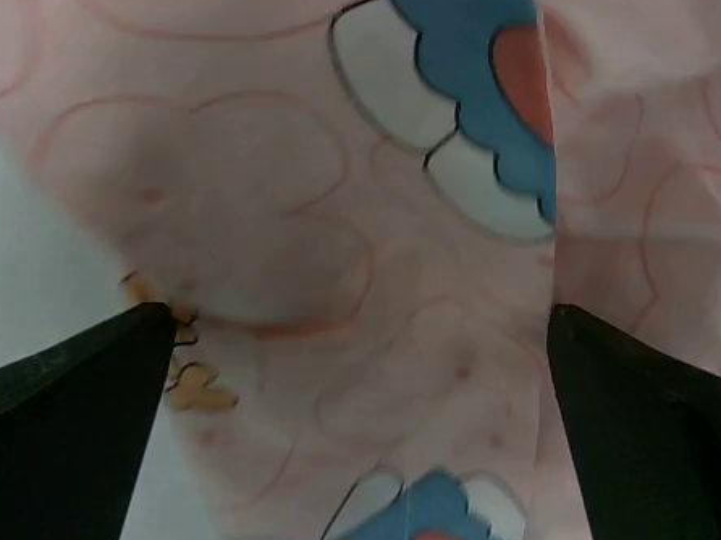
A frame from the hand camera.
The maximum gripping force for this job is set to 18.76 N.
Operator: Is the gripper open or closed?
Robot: It is open.
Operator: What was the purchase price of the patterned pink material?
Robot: The photo cannot show that.
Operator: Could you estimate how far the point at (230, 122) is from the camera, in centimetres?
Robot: 12.9 cm
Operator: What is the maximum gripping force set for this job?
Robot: The maximum gripping force is set to 18.76 N.
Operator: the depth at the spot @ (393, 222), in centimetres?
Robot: 14.0 cm
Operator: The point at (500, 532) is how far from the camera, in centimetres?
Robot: 17.1 cm
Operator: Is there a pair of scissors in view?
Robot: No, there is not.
